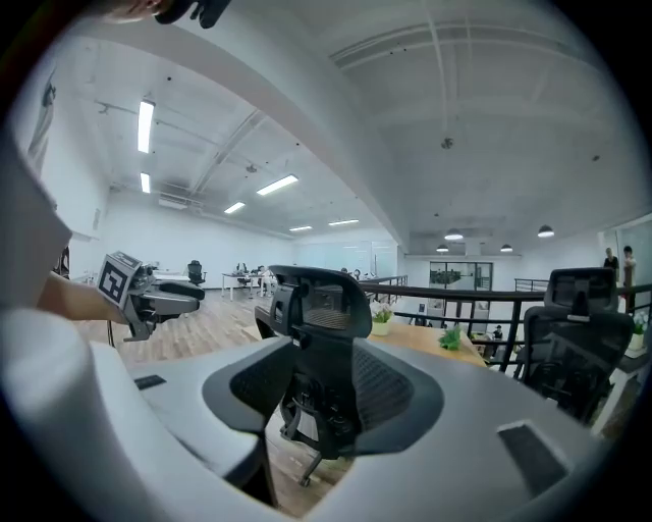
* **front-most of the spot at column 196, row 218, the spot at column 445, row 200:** spot at column 445, row 200
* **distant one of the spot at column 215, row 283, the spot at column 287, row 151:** spot at column 215, row 283
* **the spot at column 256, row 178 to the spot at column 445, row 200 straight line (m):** 4.8
